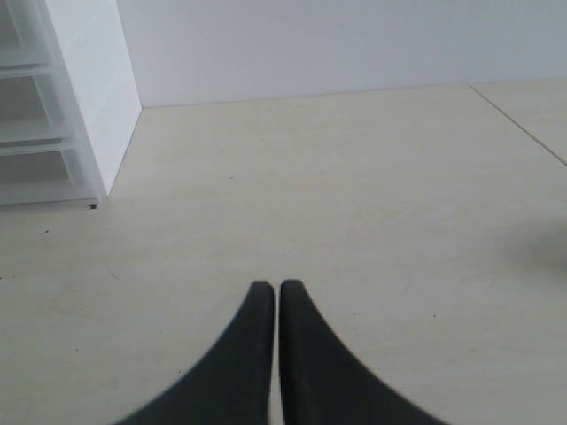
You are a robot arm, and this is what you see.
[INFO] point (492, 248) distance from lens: 388 mm
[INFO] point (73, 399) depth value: 287 mm
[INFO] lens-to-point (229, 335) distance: 87 mm
